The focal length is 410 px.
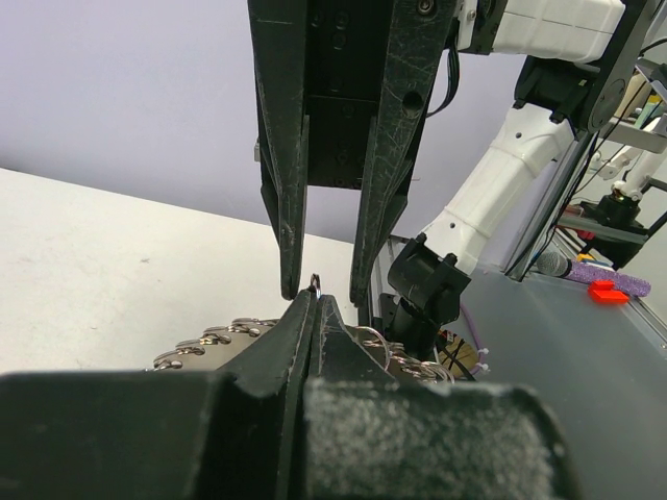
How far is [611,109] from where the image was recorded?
42.3 cm

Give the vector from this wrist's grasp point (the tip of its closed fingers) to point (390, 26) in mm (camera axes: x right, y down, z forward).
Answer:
(26, -99, -3)

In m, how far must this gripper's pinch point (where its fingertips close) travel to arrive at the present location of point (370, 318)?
0.456

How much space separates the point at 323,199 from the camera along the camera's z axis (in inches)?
30.99

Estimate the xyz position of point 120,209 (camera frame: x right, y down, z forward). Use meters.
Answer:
(-0.359, -0.076, 0.693)

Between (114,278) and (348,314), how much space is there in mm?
325

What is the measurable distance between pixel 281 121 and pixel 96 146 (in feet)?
2.433

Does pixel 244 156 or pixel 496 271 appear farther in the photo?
pixel 496 271

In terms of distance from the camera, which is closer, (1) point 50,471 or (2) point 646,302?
(1) point 50,471

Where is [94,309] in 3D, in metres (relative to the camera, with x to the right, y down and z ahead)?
(-0.286, 0.067, 0.490)

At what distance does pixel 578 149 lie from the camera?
665 mm

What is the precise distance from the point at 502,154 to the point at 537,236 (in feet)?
1.218

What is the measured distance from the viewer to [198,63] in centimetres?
67.3

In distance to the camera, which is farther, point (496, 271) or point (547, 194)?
point (496, 271)

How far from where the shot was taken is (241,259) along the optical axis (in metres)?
0.646

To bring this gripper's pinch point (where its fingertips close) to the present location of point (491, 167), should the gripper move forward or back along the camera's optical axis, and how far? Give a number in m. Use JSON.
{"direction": "forward", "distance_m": 0.304}

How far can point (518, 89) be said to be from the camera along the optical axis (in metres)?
0.450

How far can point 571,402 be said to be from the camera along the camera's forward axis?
1.766ft

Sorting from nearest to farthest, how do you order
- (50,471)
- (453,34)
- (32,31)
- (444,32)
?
(50,471), (444,32), (453,34), (32,31)

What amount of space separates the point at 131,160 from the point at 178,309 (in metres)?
0.388

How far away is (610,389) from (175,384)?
2.322 feet

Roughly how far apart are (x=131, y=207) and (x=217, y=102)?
0.769ft

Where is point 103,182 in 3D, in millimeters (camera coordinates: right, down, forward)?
(-440, -139, 786)

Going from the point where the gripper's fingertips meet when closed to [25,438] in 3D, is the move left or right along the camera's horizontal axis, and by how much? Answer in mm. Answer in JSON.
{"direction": "left", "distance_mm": 18}

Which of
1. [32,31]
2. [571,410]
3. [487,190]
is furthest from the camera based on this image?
[32,31]

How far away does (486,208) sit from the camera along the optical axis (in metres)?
0.449

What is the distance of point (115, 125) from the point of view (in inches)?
28.76
